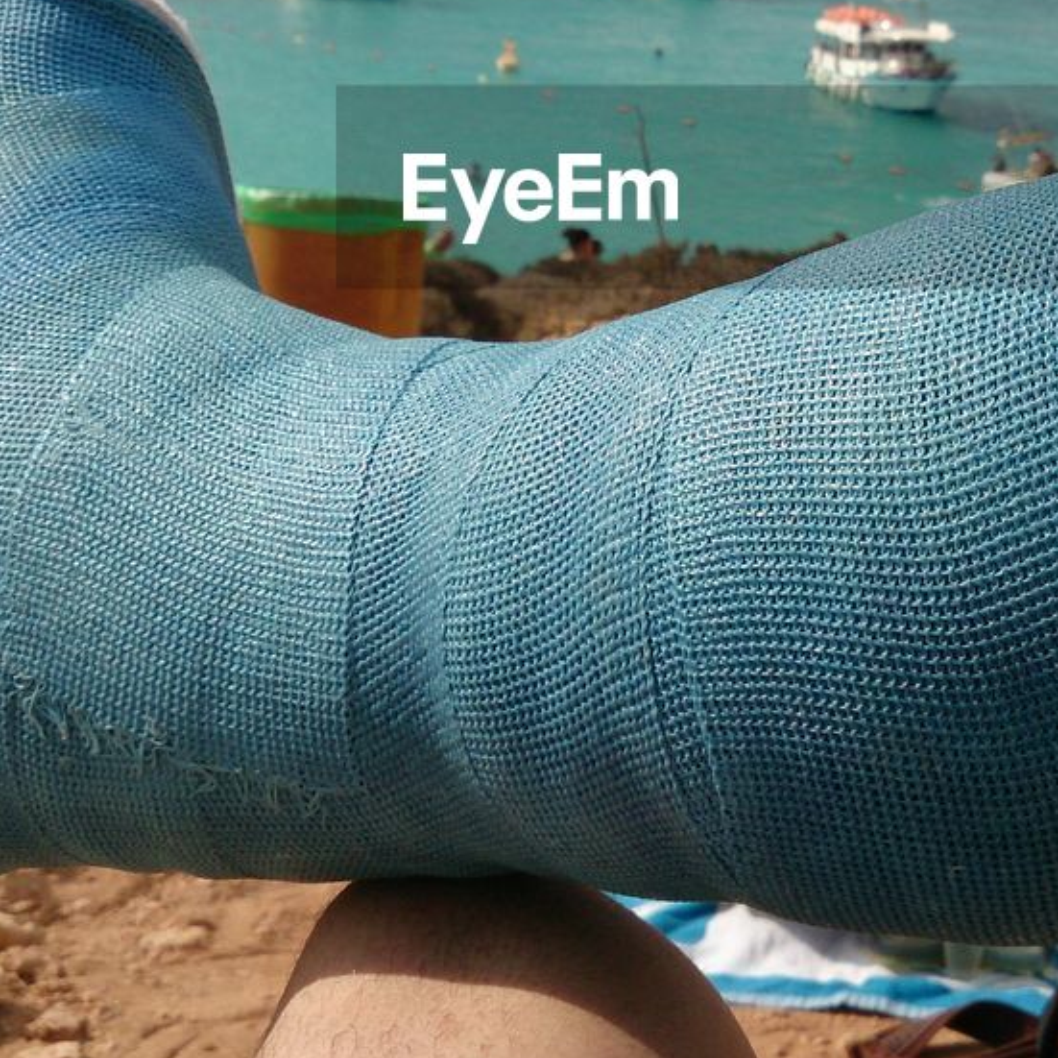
The z-distance from the camera to the beach towel @ (845, 966) is one hundred fifty-eight centimetres.
